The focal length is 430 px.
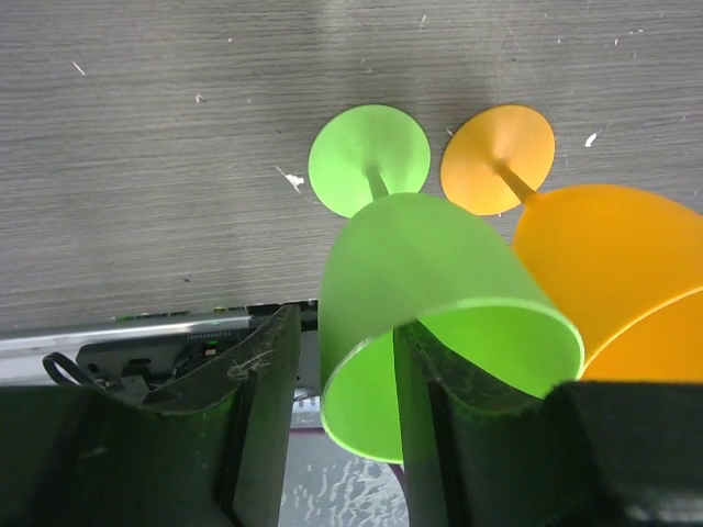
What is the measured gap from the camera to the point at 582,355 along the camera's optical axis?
131 mm

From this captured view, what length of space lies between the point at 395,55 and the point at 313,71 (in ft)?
0.146

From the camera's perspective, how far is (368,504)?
54.3cm

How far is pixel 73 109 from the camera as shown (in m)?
0.221

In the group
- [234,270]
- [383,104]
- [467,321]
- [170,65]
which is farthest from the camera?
[234,270]

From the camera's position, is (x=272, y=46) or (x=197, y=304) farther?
(x=197, y=304)

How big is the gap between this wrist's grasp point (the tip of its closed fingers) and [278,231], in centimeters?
14.8

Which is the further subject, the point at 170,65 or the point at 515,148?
the point at 515,148

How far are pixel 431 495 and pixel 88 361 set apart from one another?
326 millimetres

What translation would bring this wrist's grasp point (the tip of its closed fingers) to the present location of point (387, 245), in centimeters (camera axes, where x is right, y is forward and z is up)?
(1.4, -0.5, 2.4)

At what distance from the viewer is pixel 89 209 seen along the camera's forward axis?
0.256 m

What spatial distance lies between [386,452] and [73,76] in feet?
0.753

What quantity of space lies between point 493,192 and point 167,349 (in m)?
0.263

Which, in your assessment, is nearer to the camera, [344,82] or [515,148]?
[344,82]

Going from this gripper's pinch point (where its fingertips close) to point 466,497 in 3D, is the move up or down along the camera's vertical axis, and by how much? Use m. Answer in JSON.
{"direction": "down", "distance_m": 0.019}

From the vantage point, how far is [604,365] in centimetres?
18.5

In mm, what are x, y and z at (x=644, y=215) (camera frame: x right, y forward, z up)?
(109, 159, 19)

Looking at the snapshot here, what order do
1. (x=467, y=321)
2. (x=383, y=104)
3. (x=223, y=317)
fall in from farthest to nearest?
(x=223, y=317)
(x=383, y=104)
(x=467, y=321)

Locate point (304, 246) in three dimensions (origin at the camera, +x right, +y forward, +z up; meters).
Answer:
(-0.032, 0.295, 0.013)

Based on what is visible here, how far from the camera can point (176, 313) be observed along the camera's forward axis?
0.316 meters

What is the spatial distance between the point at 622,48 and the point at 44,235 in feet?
1.178

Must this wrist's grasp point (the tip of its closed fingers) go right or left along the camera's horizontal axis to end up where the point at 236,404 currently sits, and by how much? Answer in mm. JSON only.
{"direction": "left", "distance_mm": 17}

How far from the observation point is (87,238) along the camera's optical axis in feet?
0.879

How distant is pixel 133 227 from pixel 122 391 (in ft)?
0.509

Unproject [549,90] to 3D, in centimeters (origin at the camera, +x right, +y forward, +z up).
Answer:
(11.6, 25.0, 10.3)

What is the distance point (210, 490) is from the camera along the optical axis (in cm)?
6.3

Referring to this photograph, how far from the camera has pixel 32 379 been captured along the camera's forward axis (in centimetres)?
33.5
